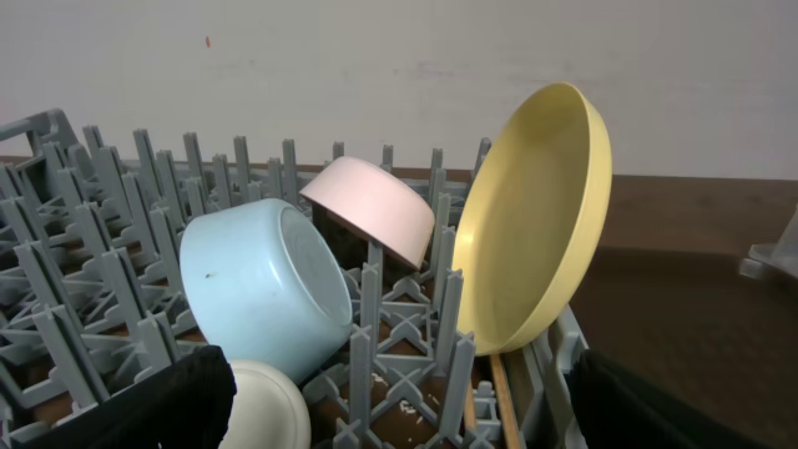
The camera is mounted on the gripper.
Does the TCP fall short of the blue bowl at <261, 287> after 21 cm along its heading? True or false? false
What's the straight-line gap from fingertip to the chopstick at <506, 399> in cm? Roughly is fine. about 19 cm
how far to the plate at <536, 237> from the fingertips
I need it in cm. Roughly is fine. about 20 cm
Depth of the white bowl at <372, 208> from the viewer in cm? Roughly is fine. about 29 cm
